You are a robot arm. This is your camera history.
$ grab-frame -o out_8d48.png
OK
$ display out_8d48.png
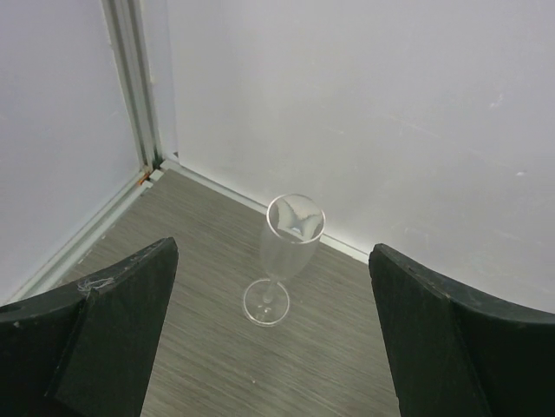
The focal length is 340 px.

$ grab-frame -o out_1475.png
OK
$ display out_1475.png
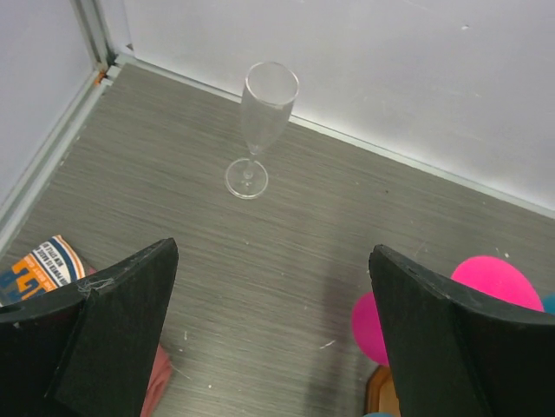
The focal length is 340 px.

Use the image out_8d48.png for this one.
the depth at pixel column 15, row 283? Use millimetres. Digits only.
458
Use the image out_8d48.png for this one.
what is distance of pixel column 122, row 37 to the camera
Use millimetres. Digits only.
413
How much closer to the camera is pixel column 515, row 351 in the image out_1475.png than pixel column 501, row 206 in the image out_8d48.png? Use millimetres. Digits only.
332
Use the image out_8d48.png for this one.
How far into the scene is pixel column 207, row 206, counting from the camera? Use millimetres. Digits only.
543
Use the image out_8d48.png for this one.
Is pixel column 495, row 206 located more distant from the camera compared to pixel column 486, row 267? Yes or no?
No.
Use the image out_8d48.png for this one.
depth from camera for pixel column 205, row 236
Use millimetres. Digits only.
511
